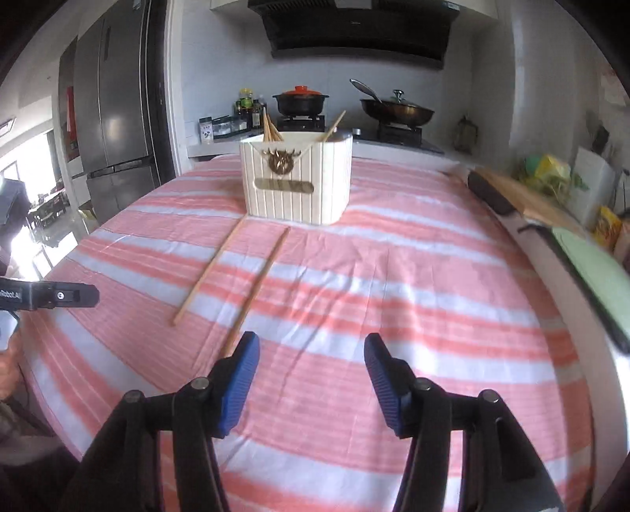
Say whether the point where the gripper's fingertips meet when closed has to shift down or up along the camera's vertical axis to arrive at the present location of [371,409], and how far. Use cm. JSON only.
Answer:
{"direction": "down", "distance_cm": 6.1}

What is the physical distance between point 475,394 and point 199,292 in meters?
0.283

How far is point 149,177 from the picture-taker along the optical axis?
856mm

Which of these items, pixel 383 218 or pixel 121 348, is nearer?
pixel 121 348

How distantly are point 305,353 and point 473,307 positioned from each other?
18.7 cm

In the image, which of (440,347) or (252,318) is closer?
(440,347)

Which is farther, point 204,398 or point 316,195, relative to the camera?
point 316,195

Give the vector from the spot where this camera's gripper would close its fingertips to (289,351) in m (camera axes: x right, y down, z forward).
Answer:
(-0.019, 0.029, 0.061)

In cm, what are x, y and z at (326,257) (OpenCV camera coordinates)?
(1.9, -1.8, 29.2)

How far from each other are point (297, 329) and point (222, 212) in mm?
281

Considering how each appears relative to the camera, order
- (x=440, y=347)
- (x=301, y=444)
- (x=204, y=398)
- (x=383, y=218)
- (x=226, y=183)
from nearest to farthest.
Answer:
(x=204, y=398) → (x=301, y=444) → (x=440, y=347) → (x=383, y=218) → (x=226, y=183)

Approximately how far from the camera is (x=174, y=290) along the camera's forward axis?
0.801ft

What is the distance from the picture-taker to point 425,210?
402 mm

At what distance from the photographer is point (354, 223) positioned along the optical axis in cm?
35.7

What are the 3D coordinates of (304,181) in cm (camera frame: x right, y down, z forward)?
(-0.8, -12.4, 31.7)

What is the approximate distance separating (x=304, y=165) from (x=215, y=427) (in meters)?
0.309

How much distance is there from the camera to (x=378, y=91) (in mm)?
960

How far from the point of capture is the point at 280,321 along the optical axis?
0.707 feet

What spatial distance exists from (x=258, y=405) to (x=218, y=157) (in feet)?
2.857

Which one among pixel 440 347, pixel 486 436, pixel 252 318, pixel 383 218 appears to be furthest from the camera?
pixel 383 218

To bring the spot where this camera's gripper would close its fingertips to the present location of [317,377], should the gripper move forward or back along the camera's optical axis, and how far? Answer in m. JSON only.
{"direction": "forward", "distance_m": 0.043}

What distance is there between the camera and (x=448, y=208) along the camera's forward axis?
1.379ft

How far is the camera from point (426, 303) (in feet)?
0.748

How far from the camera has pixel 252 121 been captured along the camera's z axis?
3.551 ft

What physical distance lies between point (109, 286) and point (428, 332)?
0.385 m

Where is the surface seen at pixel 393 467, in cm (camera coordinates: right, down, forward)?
(5.3, 12.6, 11.1)

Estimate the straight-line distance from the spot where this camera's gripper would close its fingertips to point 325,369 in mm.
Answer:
63
